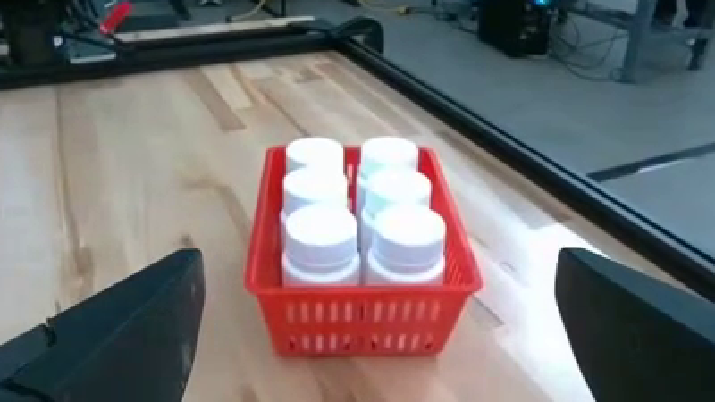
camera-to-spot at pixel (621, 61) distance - 3.4 m.
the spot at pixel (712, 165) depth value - 2.4 m.
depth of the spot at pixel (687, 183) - 2.3 m.
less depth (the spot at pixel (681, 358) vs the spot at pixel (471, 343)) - The spot at pixel (681, 358).
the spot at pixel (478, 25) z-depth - 4.1 m.
